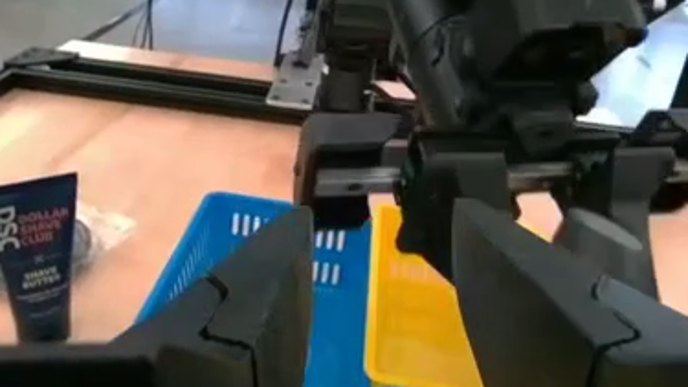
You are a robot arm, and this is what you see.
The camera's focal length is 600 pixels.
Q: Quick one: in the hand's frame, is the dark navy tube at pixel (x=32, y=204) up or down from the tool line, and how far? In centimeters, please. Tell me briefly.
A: Go 9 centimetres down.
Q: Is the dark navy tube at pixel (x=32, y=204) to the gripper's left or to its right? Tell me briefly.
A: Left, no doubt.
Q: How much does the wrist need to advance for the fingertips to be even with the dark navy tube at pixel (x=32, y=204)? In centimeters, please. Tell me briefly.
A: 17 centimetres.
